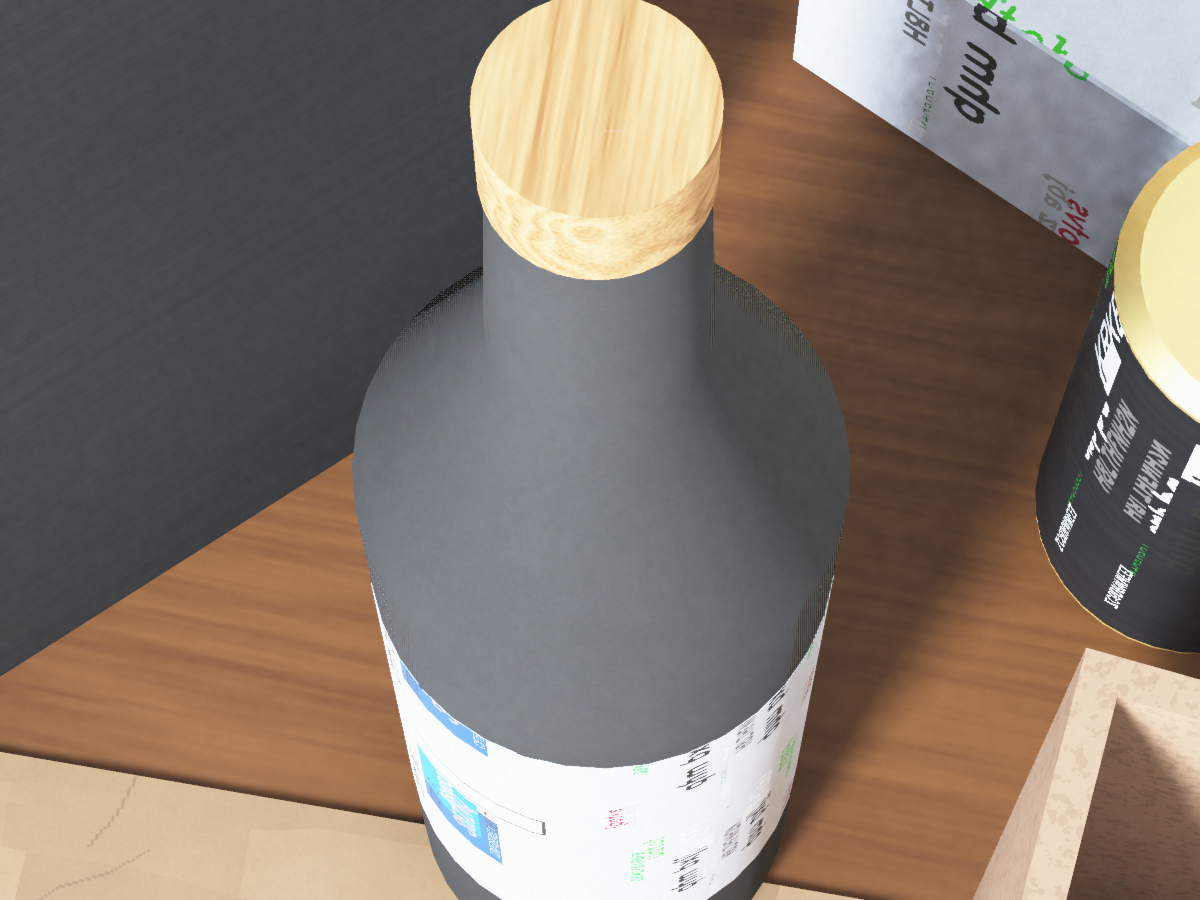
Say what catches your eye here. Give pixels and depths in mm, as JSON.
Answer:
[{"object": "bottle", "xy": [601, 493], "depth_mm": 428}]

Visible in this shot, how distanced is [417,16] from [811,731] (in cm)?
19.6

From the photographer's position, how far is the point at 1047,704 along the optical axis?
654mm

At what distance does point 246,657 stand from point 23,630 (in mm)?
48

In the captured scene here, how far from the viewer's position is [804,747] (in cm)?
65.1

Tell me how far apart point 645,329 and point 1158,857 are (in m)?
0.197

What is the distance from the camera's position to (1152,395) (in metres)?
0.558

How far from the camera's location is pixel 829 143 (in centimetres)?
70.3

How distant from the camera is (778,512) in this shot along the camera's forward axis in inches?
17.71

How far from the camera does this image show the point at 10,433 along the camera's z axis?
56.5cm

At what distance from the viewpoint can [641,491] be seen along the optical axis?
428 mm

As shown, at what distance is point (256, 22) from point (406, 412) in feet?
0.275

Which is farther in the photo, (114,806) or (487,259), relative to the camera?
(114,806)

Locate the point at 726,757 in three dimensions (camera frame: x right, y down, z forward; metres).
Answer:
(0.021, 0.050, 0.507)

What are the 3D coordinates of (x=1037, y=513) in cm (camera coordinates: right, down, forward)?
(9.4, 1.4, 66.3)

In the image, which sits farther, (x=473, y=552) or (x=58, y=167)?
(x=58, y=167)

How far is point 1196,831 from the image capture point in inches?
20.64

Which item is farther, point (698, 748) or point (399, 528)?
point (698, 748)
